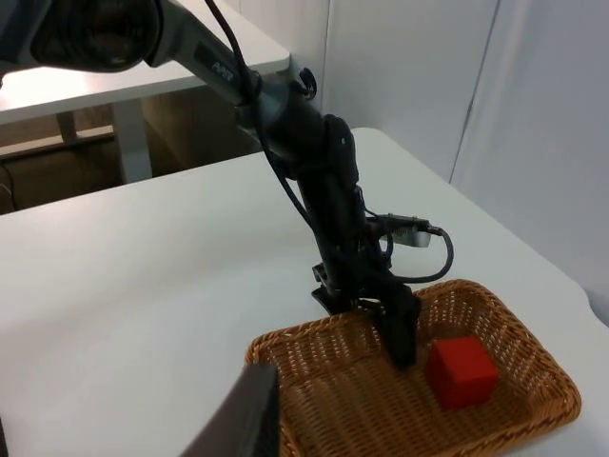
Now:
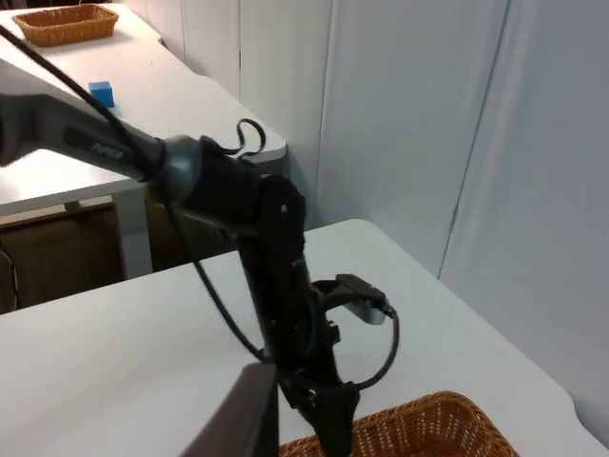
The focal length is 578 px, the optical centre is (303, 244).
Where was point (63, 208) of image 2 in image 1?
[60, 139]
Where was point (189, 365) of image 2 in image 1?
[198, 262]
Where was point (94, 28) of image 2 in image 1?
out of view
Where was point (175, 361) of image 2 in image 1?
[184, 258]
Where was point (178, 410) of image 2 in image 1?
[189, 302]
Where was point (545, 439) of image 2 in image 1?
[558, 329]
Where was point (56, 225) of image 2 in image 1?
[54, 156]
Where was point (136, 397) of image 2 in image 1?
[146, 290]
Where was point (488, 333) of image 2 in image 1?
[500, 234]
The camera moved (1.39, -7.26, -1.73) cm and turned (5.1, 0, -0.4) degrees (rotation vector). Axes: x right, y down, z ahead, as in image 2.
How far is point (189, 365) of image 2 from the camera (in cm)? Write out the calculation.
In image 1: (198, 262)
Lens distortion: small
With the camera's turn undone = (198, 262) rotated by (-5.1, 0, 0.4) degrees = (197, 313)
Disparity in y = 313 - 365 = -52 px
Pixels from centre = 313 - 244 = 69 px
Depth = (focal length · move down - pixels from centre · move ahead) / disparity = (578 · (-7.26) - 69 · (-1.73)) / (-52) = (-4196.28 - (-119.37)) / (-52) = -4076.91 / (-52) = 78.4 cm
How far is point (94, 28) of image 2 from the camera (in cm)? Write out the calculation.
In image 1: out of view, so can't triangulate
Depth ≈ 190.3 cm
